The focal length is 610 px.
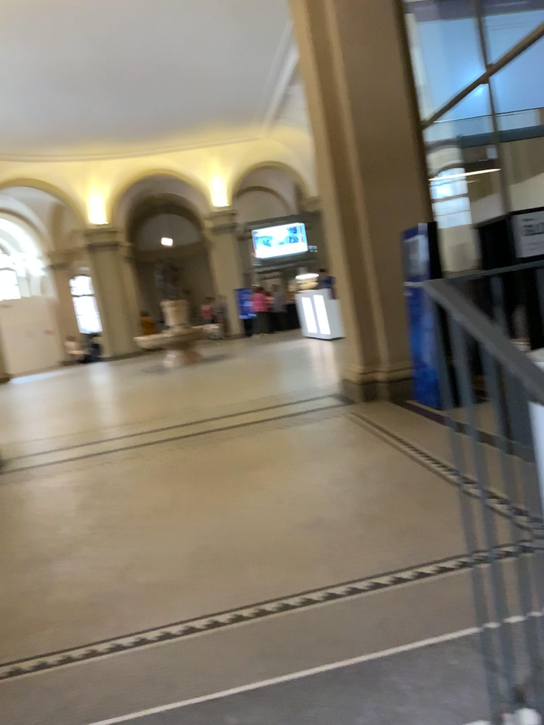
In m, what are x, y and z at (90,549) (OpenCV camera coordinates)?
(-0.87, 0.90, 2.88)

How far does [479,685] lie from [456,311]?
3.16 ft

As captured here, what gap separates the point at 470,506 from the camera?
2449 millimetres

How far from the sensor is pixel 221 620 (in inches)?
79.3

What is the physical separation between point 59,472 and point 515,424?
13.6ft

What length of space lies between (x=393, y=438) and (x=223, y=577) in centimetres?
194

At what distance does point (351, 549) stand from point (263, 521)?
60 centimetres

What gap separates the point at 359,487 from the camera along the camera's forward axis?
312 cm

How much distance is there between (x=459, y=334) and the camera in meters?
1.18

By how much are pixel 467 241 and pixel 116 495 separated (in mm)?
2613

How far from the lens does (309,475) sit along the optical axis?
347 cm

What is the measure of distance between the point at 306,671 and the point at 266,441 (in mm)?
2838

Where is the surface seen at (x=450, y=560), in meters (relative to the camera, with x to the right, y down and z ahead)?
(0.61, 0.69, 2.09)

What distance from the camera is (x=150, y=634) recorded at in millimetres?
2004

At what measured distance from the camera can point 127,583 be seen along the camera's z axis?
2.43m

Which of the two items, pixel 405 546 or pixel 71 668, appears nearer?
pixel 71 668

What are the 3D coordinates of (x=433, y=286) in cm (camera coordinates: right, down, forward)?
(33, -15, 126)

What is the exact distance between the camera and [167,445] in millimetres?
4977

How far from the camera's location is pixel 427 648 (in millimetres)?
1657
